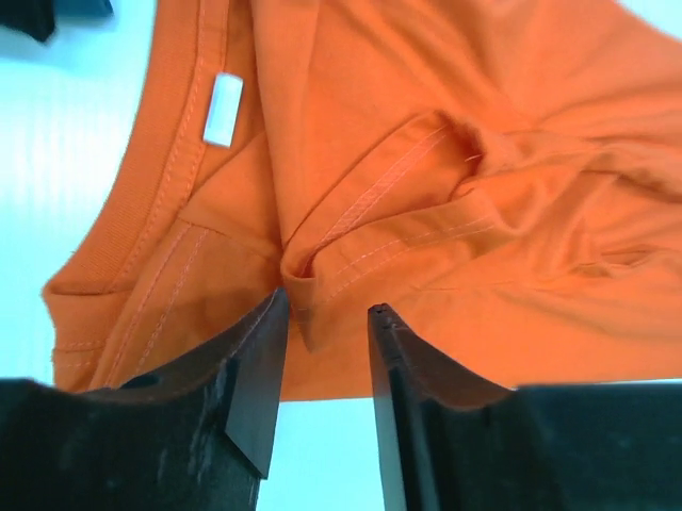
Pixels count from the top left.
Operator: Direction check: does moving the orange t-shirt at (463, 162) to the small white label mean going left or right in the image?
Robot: Left
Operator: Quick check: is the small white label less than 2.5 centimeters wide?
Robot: Yes
